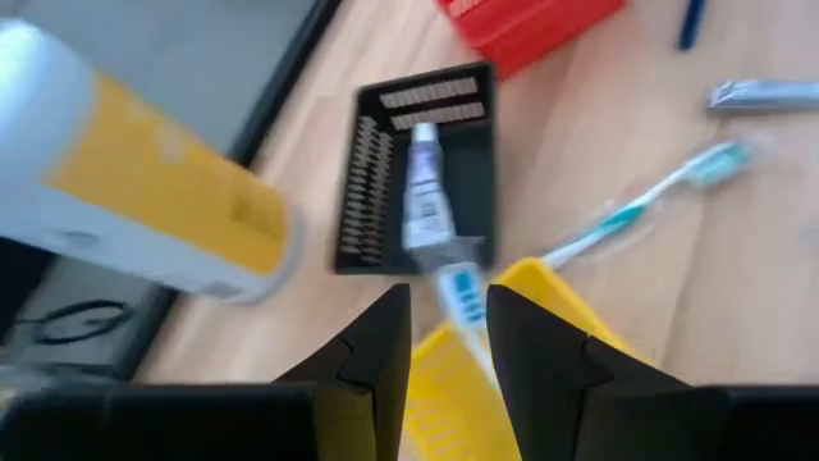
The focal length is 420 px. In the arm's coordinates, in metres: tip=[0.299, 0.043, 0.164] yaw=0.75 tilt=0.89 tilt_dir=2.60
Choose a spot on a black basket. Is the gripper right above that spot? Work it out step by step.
Black basket: pixel (444, 96)
Going straight down, the gripper lands at: (522, 393)
Gap right in the image: about -0.028 m
Gap up in the image: about 0.212 m
Image right, in the arm's axes = (cos(yaw), sin(yaw)) = (cos(0.75), sin(0.75)) = (0.732, 0.682)
Image up, in the arm's axes = (-sin(yaw), cos(yaw)) = (-0.682, 0.732)
Move = gap right * image right + gap up * image up = -0.028 * (0.732, 0.682) + 0.212 * (-0.682, 0.732) = (-0.165, 0.136) m
Goal = tip + move = (0.299, 0.043) + (-0.165, 0.136) = (0.134, 0.179) m
Distance to move = sqrt((-0.165)^2 + 0.136^2) = 0.214 m
Lined up (within 0.02 m)? 0.214 >= 0.02, so no
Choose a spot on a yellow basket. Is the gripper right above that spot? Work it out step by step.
Yellow basket: pixel (456, 418)
Going straight down, the gripper lands at: (522, 393)
Gap right in the image: about -0.038 m
Gap up in the image: about -0.015 m
Image right, in the arm's axes = (cos(yaw), sin(yaw)) = (cos(0.75), sin(0.75)) = (0.732, 0.682)
Image up, in the arm's axes = (-sin(yaw), cos(yaw)) = (-0.682, 0.732)
Move = gap right * image right + gap up * image up = -0.038 * (0.732, 0.682) + (-0.015) * (-0.682, 0.732) = (-0.018, -0.037) m
Goal = tip + move = (0.299, 0.043) + (-0.018, -0.037) = (0.281, 0.006) m
Distance to move = sqrt((-0.018)^2 + (-0.037)^2) = 0.041 m
Lined up (within 0.02 m)? 0.041 >= 0.02, so no
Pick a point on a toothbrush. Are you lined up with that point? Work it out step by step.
Toothbrush: pixel (723, 160)
Going straight down, the gripper lands at: (522, 393)
Gap right in the image: about 0.139 m
Gap up in the image: about 0.125 m
Image right, in the arm's axes = (cos(yaw), sin(yaw)) = (cos(0.75), sin(0.75)) = (0.732, 0.682)
Image up, in the arm's axes = (-sin(yaw), cos(yaw)) = (-0.682, 0.732)
Move = gap right * image right + gap up * image up = 0.139 * (0.732, 0.682) + 0.125 * (-0.682, 0.732) = (0.016, 0.186) m
Goal = tip + move = (0.299, 0.043) + (0.016, 0.186) = (0.315, 0.229) m
Distance to move = sqrt(0.016^2 + 0.186^2) = 0.187 m
Lined up (within 0.02 m)? 0.187 >= 0.02, so no
